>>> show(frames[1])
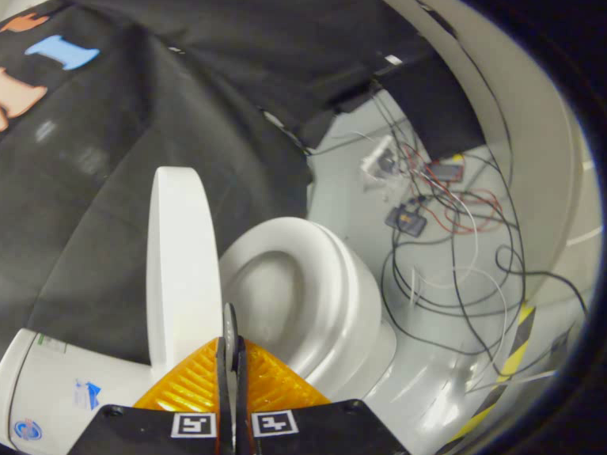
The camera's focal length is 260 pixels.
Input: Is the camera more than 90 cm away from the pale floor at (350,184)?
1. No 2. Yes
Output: 2
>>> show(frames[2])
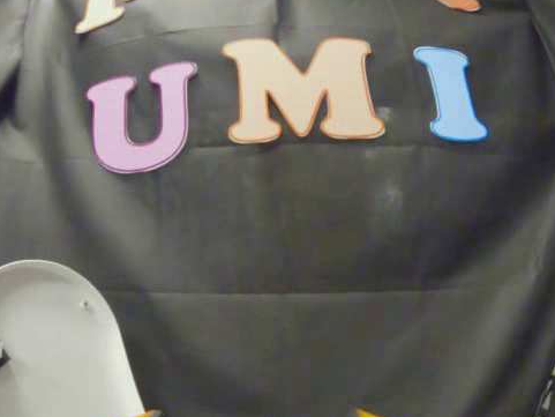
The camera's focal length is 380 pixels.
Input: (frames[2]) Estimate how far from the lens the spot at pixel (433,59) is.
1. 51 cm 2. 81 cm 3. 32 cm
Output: 2
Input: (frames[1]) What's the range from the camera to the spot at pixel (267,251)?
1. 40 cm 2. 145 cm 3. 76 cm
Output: 1
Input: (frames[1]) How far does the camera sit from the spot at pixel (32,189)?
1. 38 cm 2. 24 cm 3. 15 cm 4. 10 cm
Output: 1
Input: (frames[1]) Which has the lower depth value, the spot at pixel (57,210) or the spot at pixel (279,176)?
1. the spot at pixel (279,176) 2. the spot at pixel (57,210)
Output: 2
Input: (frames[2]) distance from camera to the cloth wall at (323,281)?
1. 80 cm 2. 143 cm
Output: 1
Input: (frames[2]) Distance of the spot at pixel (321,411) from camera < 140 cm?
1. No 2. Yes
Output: 2
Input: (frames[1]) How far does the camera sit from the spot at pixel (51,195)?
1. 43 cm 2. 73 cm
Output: 1
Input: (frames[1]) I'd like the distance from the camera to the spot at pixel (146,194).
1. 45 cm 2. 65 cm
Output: 2
